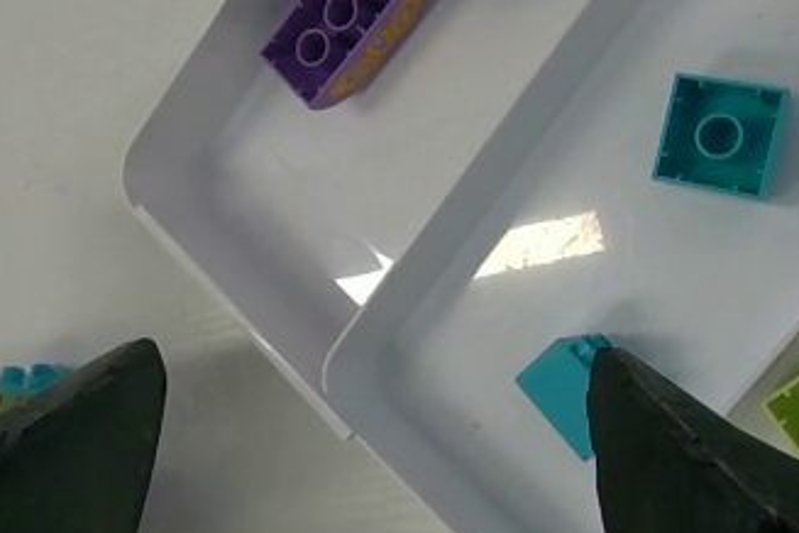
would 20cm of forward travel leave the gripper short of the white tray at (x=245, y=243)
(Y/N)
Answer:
N
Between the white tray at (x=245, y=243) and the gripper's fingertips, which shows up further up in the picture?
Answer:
the white tray at (x=245, y=243)
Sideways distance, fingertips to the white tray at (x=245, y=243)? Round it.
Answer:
2in to the left
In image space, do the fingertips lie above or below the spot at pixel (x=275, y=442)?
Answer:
above
